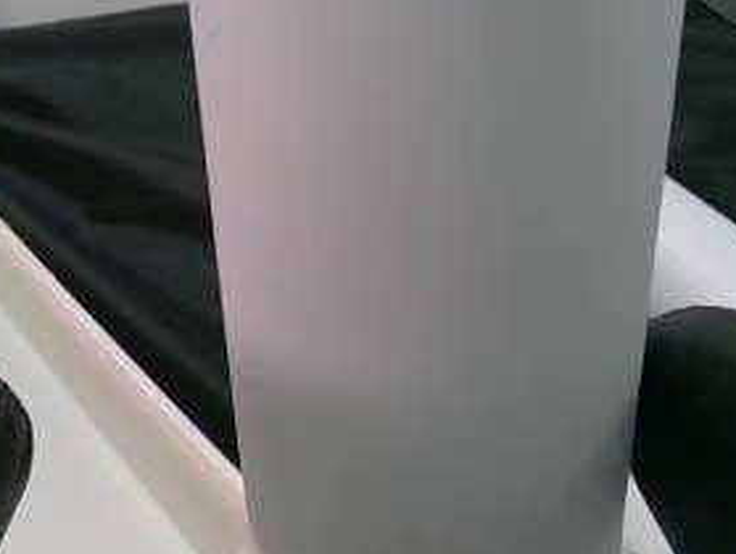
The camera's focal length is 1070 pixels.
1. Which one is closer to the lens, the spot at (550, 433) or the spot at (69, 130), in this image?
the spot at (550, 433)
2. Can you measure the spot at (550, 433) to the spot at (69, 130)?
roughly 36.1 cm
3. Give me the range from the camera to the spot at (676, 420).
roughly 8.9 cm
